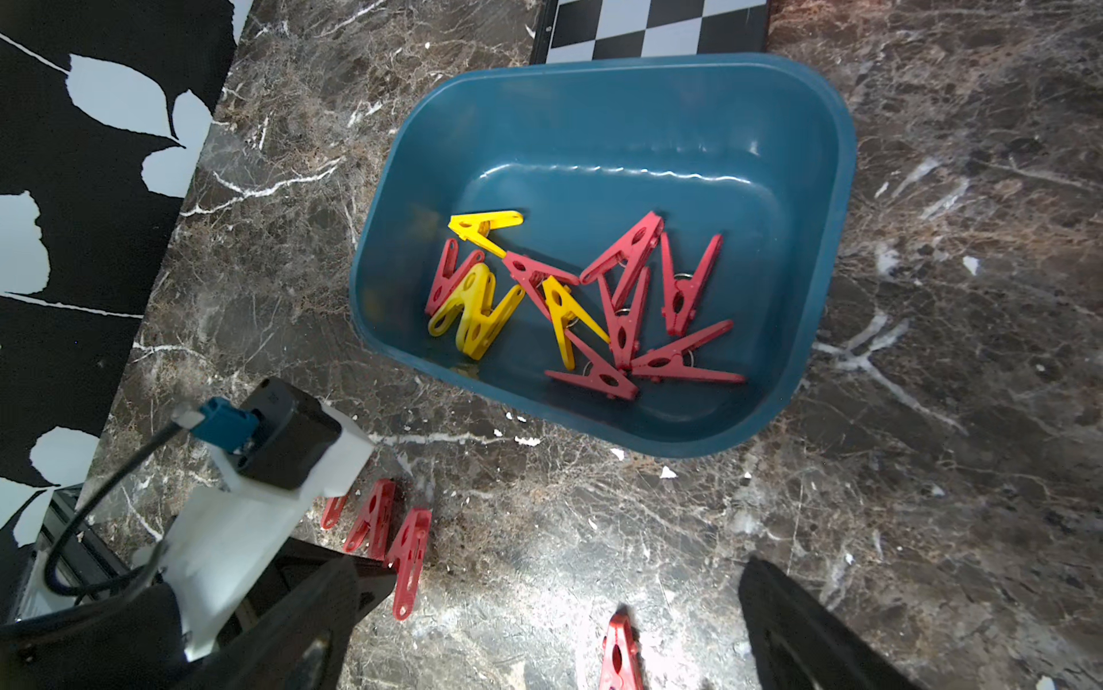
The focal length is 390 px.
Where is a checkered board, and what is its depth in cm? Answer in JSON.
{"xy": [587, 30], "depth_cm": 24.9}
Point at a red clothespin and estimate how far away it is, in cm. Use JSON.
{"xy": [679, 291], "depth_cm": 21.3}
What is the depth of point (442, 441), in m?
0.272
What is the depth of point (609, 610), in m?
0.210
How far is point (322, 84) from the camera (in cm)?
41.4
